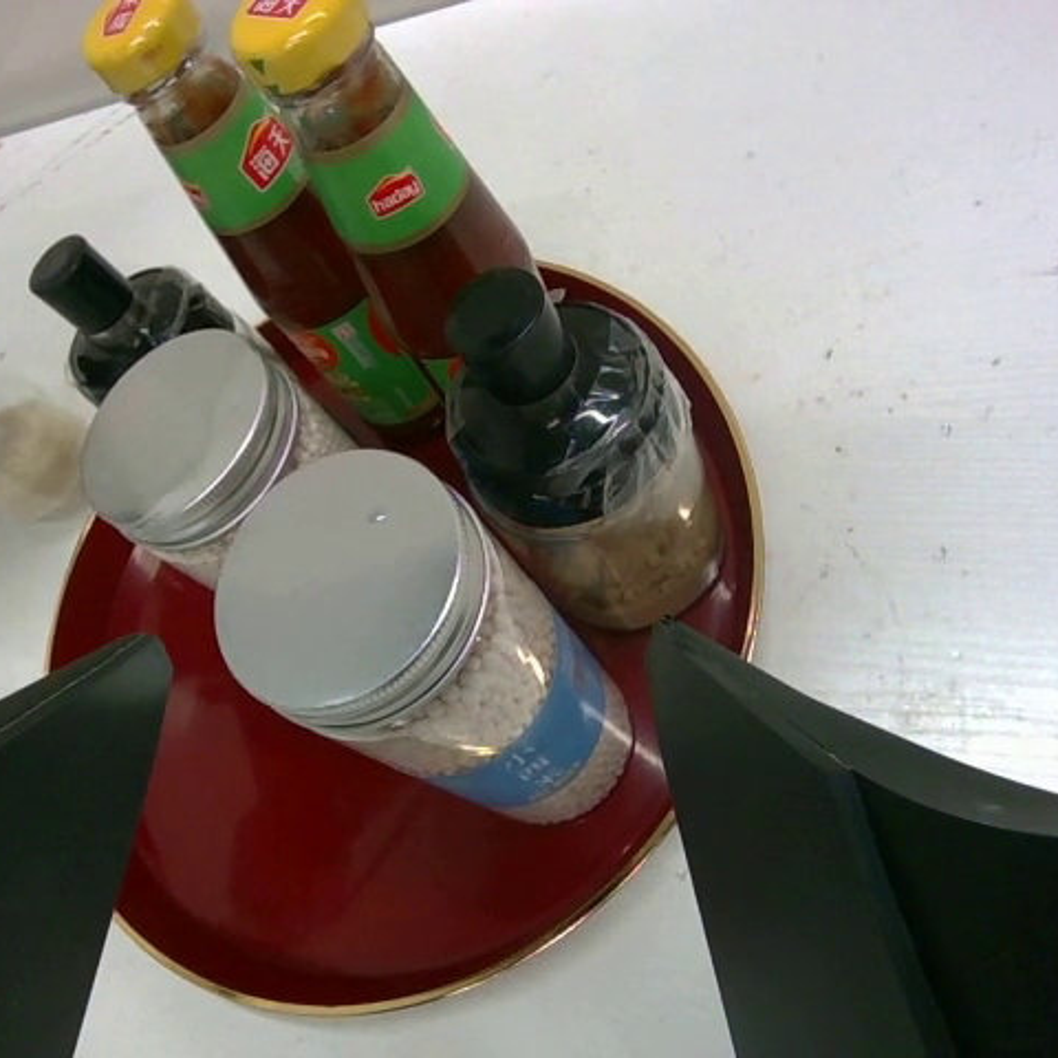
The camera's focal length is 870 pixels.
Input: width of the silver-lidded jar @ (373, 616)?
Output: Around 5.4 centimeters, I'd say.
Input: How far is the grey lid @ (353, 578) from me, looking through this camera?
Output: I'd estimate 17.0 centimeters.
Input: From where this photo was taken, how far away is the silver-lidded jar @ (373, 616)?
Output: Approximately 16.5 centimeters.
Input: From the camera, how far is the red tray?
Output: It's about 31.0 centimeters away.
